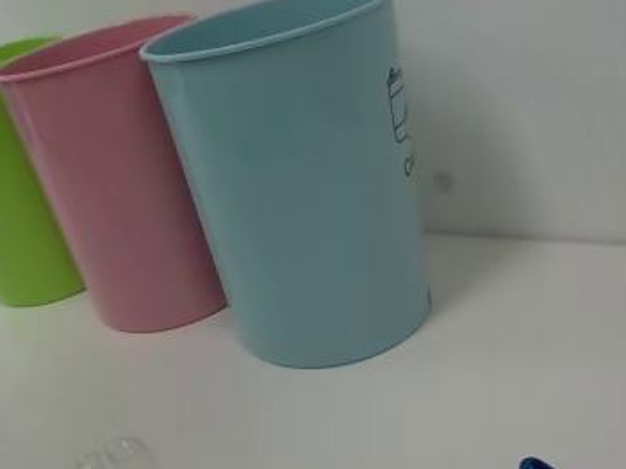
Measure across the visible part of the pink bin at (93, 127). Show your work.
Real size ≈ 26.8 cm
Endpoints: (87, 34), (161, 328)
Apparent size = √((161 - 87)² + (328 - 34)²) = 303 px
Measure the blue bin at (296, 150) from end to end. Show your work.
Real size ≈ 27.0 cm
Endpoints: (261, 2), (362, 357)
Apparent size = √((362 - 261)² + (357 - 2)²) = 369 px
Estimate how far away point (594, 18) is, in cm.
45.7
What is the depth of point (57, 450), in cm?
47.7
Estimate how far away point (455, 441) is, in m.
0.39
